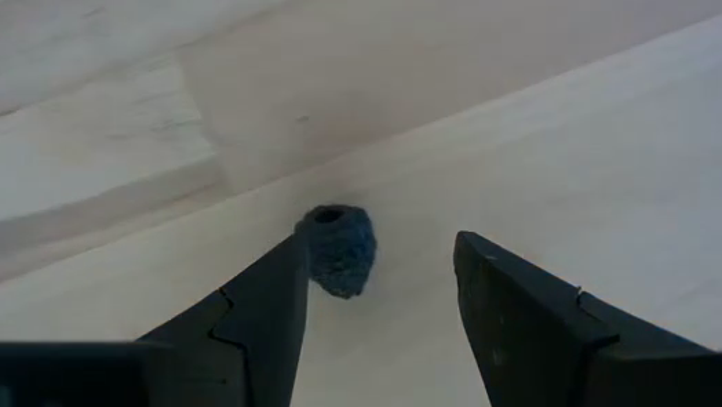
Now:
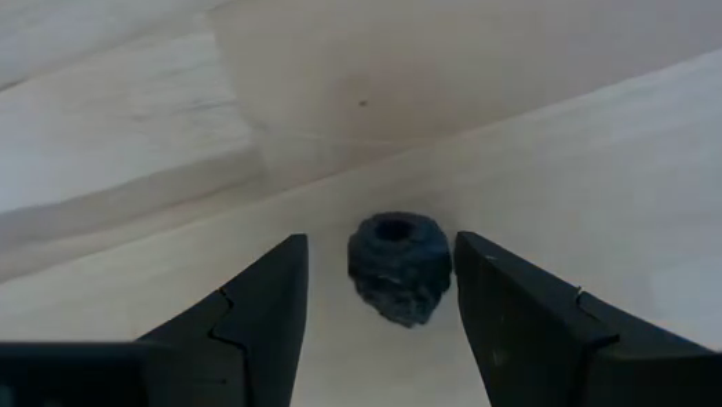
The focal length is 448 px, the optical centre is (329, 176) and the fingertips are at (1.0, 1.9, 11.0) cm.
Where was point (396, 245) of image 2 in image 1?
[328, 227]
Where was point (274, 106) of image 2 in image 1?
[232, 124]
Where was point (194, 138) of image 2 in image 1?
[165, 152]
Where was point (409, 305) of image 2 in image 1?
[346, 279]
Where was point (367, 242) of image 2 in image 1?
[307, 225]
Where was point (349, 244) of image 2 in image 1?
[294, 230]
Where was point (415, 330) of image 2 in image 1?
[351, 301]
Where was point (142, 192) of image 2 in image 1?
[120, 199]
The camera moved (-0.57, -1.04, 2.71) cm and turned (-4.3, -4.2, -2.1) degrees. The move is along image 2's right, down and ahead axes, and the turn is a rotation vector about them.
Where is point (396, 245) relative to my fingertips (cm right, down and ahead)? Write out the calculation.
Same point in image 1: (328, 227)
Lens distortion: small
Corrected for the turn = (328, 227) rotated by (4.3, 4.2, 2.1) degrees = (360, 194)
Parallax in y = 194 - 245 = -51 px
Pixels from centre = 194 - 176 = 18 px
Depth = (focal length × move down - pixels from centre × move ahead) / parallax = (448 × (-1.04) - 18 × 2.71) / (-51) = (-465.92 - 48.78) / (-51) = -514.7 / (-51) = 10.1 cm
Right of the camera = (x - centre x) × depth / focal length = (396 - 329) × 10.1 / 448 = 1.5 cm
Down from the camera = (y - centre y) × depth / focal length = (245 - 176) × 10.1 / 448 = 1.6 cm
Offset = (right, down, depth) - fingertips = (1.5, 1.6, 10.1) - (1.0, 1.9, 11.0) = (0.5, -0.3, -0.9) cm
If I closed now, would that point be between the fingertips? yes
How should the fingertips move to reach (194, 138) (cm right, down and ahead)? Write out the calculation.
Same point in image 1: (165, 152)
Lens distortion: small
Corrected for the turn = (165, 152) rotated by (4.3, 4.2, 2.1) degrees = (202, 114)
Parallax in y = 114 - 138 = -24 px
Pixels from centre = 114 - 176 = -62 px
Depth = (focal length × move down - pixels from centre × move ahead) / parallax = (448 × (-1.04) - (-62) × 2.71) / (-24) = (-465.92 - (-168.02)) / (-24) = -297.9 / (-24) = 12.4 cm
Right of the camera = (x - centre x) × depth / focal length = (194 - 329) × 12.4 / 448 = -3.7 cm
Down from the camera = (y - centre y) × depth / focal length = (138 - 176) × 12.4 / 448 = -1.1 cm
Offset = (right, down, depth) - fingertips = (-3.7, -1.1, 12.4) - (1.0, 1.9, 11.0) = (-4.7, -3.0, 1.4) cm
If I closed now, would that point be between the fingertips? no
